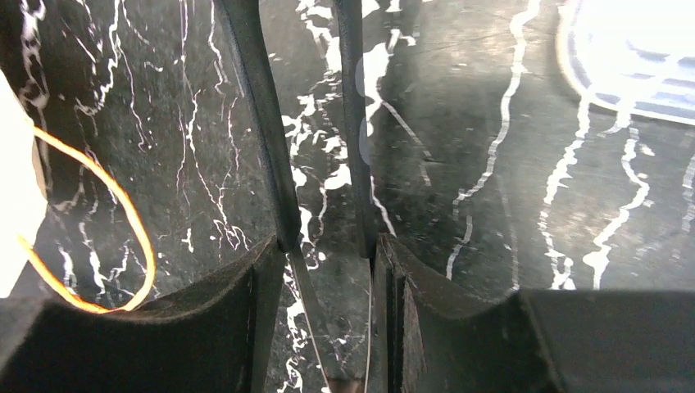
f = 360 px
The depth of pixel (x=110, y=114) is 21.5 centimeters.
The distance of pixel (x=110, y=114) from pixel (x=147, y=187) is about 4.9 centimeters.
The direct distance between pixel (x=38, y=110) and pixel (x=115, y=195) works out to 8.1 centimeters.
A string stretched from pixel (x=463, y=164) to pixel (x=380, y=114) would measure 4.2 centimeters.
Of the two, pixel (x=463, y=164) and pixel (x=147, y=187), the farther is pixel (x=147, y=187).
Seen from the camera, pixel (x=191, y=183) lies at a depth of 20.7 centimeters.
